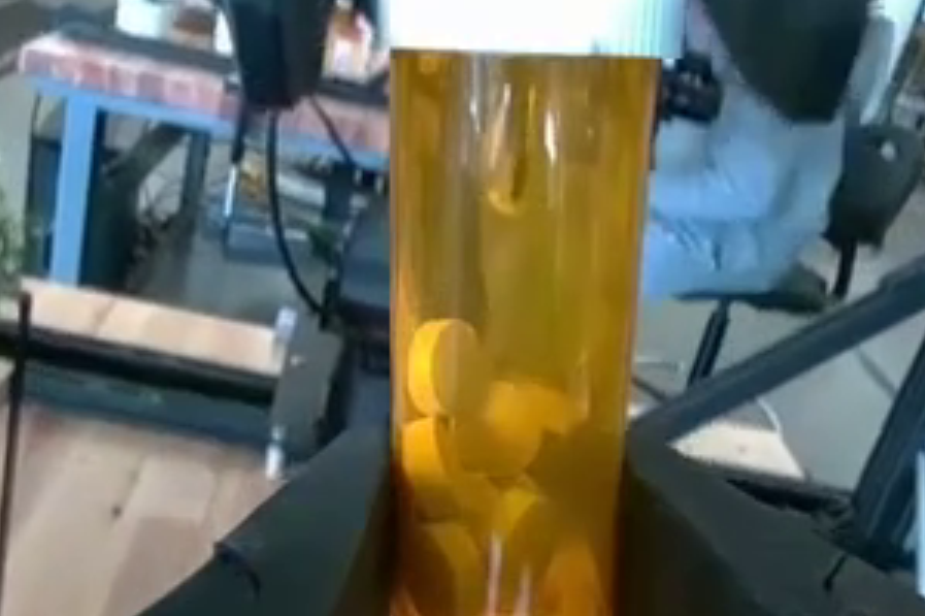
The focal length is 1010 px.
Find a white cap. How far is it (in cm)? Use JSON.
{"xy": [459, 4], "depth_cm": 8.1}
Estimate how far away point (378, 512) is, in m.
0.088
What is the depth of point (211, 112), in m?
1.592
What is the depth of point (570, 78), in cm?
8.2
